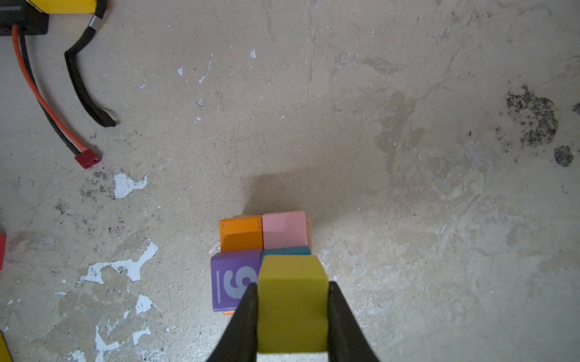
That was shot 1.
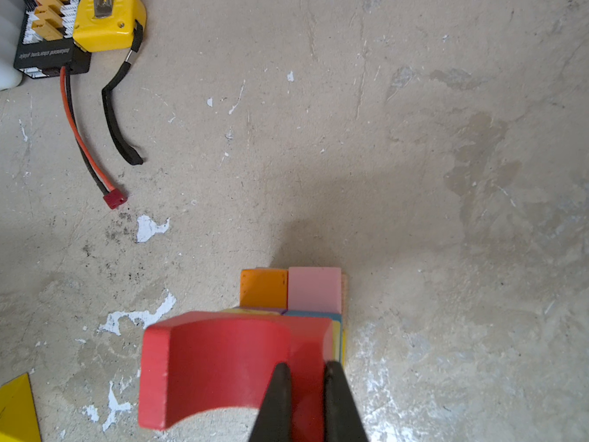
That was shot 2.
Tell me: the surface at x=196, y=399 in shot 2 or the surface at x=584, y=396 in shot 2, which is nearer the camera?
The surface at x=196, y=399 in shot 2 is the nearer one.
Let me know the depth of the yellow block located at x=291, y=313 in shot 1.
Approximately 8.8 cm.
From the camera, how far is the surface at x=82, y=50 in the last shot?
Looks like 27.8 cm.
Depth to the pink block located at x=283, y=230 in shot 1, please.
About 13.6 cm.
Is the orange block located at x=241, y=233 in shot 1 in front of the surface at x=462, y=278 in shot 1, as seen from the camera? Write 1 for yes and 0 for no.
1
